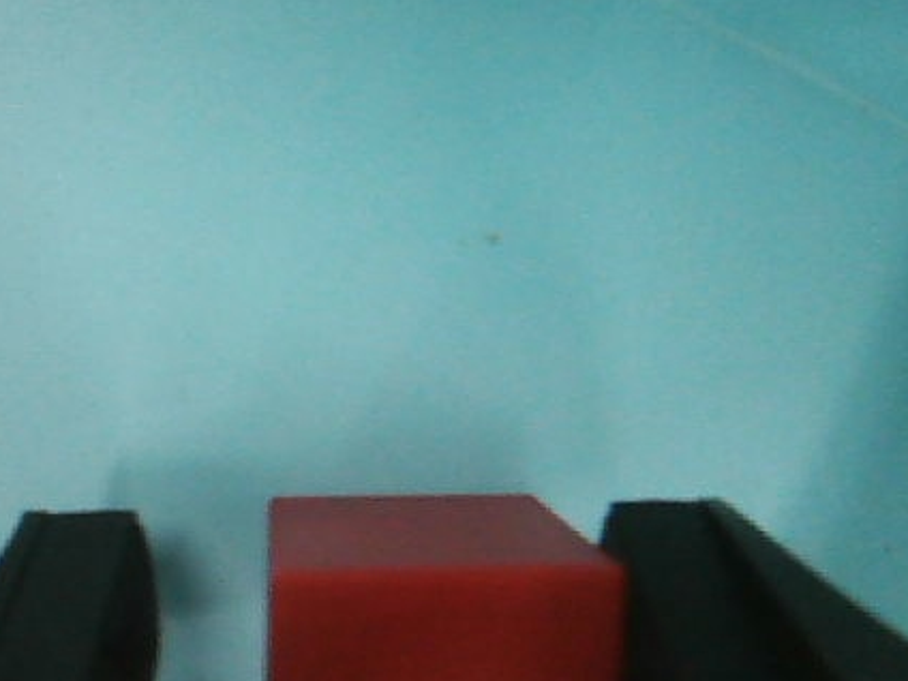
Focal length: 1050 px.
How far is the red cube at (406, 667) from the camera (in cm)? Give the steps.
Physical size ≈ 3.4 cm
Edges: (268, 667), (619, 667)
Size in pixels = 619 − 268 = 351 px
Depth = focal length × physical size ÷ size in pixels = 1050 × 3.4 ÷ 351 = 10.2 cm
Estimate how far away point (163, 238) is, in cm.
14.1
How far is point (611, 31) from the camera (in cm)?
14.8
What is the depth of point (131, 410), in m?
0.140
